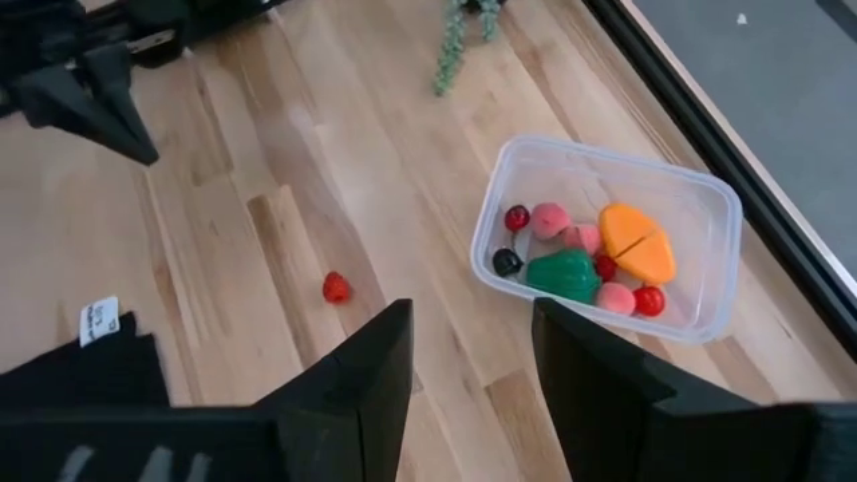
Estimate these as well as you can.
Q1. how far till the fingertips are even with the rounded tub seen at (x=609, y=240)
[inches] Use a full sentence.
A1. The axial distance from the jaws to the rounded tub seen at (x=609, y=240) is 9.4 inches.

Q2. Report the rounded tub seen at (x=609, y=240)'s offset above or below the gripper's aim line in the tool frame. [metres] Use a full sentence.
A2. In the tool frame, the vertical correction needed to align with the rounded tub seen at (x=609, y=240) is 0.068 metres down.

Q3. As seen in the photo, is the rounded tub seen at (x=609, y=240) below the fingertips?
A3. No.

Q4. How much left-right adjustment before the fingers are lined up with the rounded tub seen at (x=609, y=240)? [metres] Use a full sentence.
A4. The left/right displacement of the rounded tub seen at (x=609, y=240) relative to the tool tip is 0.130 metres to the right.

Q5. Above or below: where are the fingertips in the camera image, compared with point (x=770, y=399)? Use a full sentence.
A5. In the camera image, the fingertips are above point (x=770, y=399).

